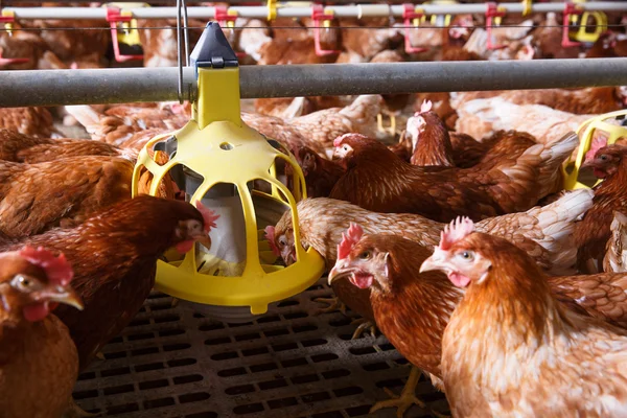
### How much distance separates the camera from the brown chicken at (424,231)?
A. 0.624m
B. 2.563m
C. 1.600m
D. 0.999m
C. 1.600m

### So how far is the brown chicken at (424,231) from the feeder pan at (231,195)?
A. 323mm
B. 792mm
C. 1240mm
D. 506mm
A. 323mm

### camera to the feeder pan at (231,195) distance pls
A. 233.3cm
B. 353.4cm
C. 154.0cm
C. 154.0cm

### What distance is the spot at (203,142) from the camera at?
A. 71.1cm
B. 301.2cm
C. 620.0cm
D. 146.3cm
D. 146.3cm

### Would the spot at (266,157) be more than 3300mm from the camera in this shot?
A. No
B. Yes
A. No

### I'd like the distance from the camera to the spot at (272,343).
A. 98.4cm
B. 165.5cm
B. 165.5cm

